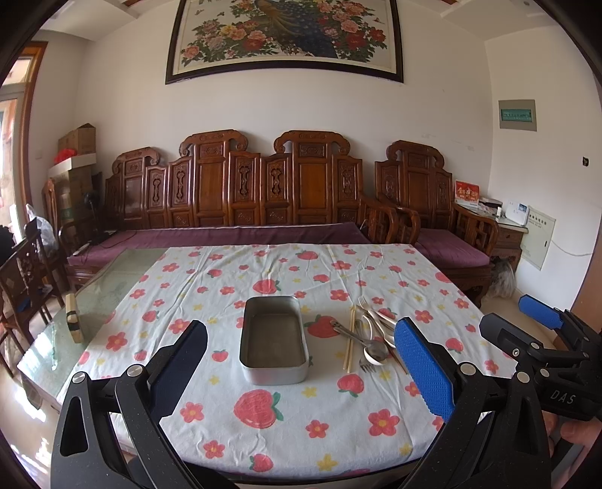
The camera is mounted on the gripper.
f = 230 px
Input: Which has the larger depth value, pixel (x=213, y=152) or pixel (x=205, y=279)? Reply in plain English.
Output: Between pixel (x=205, y=279) and pixel (x=213, y=152), the one that lies farther from the camera is pixel (x=213, y=152).
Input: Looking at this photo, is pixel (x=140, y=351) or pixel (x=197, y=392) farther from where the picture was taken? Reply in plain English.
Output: Looking at pixel (x=140, y=351) and pixel (x=197, y=392), the one further back is pixel (x=140, y=351).
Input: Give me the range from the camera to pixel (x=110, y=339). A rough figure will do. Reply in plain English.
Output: Measured from the camera, pixel (x=110, y=339) is 402 millimetres away.
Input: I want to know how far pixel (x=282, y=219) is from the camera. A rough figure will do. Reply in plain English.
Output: In this image, the depth of pixel (x=282, y=219) is roughly 1545 millimetres.
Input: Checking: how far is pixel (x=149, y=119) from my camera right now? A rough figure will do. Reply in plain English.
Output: The estimated depth of pixel (x=149, y=119) from the camera is 1282 millimetres.
